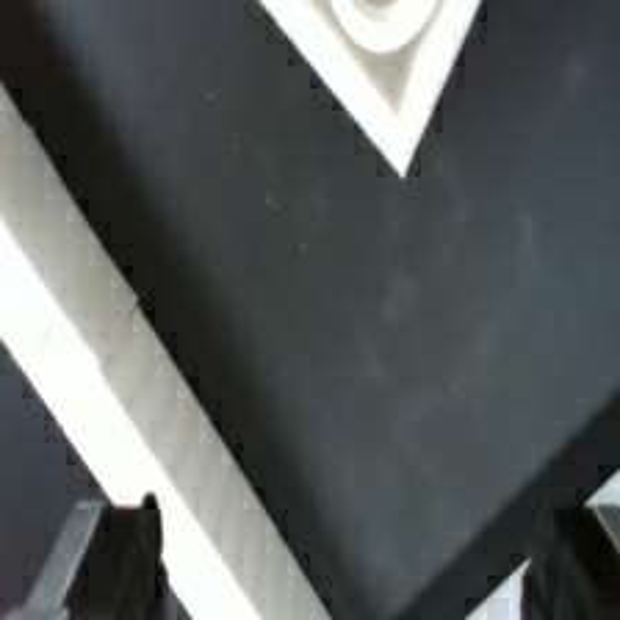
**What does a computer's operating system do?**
It manages the computer's hardware and lets other programs run on it.

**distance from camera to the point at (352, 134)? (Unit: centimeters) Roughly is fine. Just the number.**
15

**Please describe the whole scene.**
A dark grey surface with faint smudges and small specks fills most of the view. A thick white bar runs diagonally along the left, another bit of white shows at the lower right, and a white pointed piece with a rounded raised shape comes in from the top. Dark gripper fingers are visible at the two bottom corners.

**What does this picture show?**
It shows a close view of a dark, smooth surface with white edging and a pointed white piece, with parts of a gripper at the bottom corners.

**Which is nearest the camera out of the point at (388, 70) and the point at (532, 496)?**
point at (388, 70)

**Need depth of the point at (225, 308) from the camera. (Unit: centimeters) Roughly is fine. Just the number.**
17

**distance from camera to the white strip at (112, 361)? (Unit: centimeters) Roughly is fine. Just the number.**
15

